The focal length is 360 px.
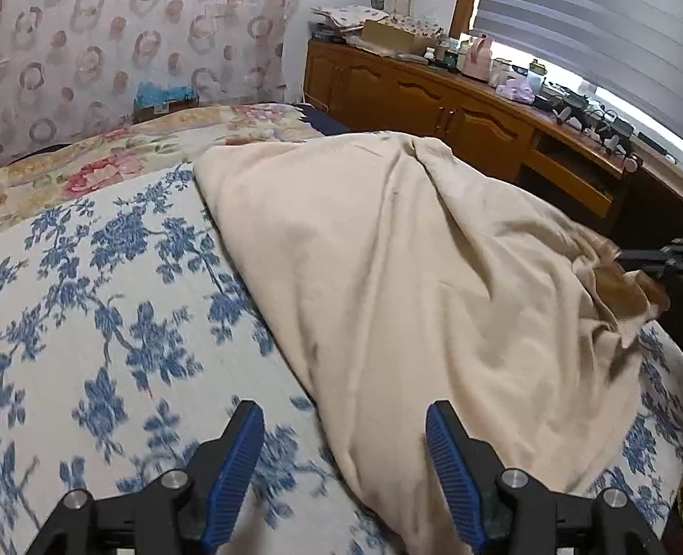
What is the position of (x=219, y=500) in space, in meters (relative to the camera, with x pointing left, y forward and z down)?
(0.028, 0.067, 0.050)

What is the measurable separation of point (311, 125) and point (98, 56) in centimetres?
123.3

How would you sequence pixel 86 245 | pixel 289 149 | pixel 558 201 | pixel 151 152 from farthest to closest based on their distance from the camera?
pixel 558 201 > pixel 151 152 > pixel 289 149 > pixel 86 245

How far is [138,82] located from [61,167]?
91.1 cm

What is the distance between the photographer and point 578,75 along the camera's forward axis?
1.159m

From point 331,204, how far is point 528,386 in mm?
163

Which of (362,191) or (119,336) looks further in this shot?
(362,191)

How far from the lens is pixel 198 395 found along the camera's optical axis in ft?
0.500

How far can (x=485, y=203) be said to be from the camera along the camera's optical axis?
0.253 m

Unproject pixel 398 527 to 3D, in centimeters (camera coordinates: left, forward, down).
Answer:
(-2.2, 11.3, 9.6)

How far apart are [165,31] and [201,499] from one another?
2053 mm

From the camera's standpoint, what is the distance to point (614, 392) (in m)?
0.167

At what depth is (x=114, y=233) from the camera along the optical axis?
0.228 m

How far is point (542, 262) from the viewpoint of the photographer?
19.5cm

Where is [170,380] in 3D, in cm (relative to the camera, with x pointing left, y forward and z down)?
(8.3, 15.5, 4.8)

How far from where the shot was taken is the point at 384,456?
0.127 m

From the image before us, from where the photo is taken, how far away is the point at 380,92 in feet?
5.176

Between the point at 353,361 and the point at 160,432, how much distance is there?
9.5 centimetres

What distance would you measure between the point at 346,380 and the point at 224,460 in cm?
8.2

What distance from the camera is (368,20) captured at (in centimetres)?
150.6

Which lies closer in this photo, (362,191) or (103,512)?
(103,512)

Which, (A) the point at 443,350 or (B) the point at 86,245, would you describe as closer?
(A) the point at 443,350

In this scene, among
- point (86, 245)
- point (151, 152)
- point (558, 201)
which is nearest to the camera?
point (86, 245)
